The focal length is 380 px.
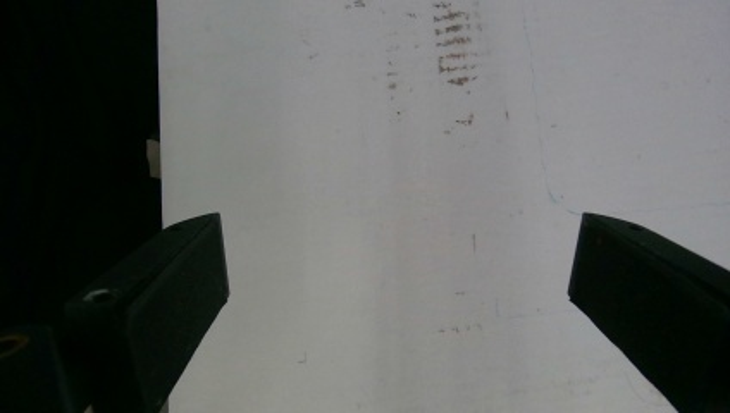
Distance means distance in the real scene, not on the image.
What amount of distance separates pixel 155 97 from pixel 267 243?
29.4cm

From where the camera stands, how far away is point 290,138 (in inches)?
11.57

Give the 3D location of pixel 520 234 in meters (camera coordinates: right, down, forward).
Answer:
(0.123, 0.023, 0.293)

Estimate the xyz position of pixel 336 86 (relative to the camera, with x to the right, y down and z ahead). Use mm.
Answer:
(-22, -95, 299)

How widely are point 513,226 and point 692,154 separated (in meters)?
0.163

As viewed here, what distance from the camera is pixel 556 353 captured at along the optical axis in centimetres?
28.6

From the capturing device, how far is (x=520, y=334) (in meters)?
0.286

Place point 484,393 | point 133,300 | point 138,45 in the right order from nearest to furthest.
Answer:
point 133,300 → point 484,393 → point 138,45

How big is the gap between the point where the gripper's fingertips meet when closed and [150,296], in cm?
6.7

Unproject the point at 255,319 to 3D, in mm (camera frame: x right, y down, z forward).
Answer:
(-82, 85, 281)

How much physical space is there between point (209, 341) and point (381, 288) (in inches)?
5.31

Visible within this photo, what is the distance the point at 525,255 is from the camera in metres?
0.292

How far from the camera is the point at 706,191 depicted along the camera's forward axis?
0.301 meters

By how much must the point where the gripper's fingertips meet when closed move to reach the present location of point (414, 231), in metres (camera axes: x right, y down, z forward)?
(0.030, 0.013, 0.178)

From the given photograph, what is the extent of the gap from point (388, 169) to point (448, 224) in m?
0.064

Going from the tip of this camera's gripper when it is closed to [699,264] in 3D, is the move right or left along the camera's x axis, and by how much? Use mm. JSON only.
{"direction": "right", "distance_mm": 53}

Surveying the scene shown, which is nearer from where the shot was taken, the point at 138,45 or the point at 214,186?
the point at 214,186

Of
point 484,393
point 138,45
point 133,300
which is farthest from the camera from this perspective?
point 138,45

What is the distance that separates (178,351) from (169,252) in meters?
0.020

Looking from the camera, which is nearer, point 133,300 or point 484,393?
point 133,300

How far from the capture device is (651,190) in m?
0.300

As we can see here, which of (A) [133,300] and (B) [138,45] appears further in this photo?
(B) [138,45]

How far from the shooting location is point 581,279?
91 mm

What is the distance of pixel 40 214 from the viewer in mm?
353

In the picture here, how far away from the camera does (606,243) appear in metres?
0.082

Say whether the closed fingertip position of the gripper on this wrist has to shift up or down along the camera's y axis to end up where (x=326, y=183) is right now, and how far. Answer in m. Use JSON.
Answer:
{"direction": "up", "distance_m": 0.024}

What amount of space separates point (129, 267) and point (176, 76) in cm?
27.2
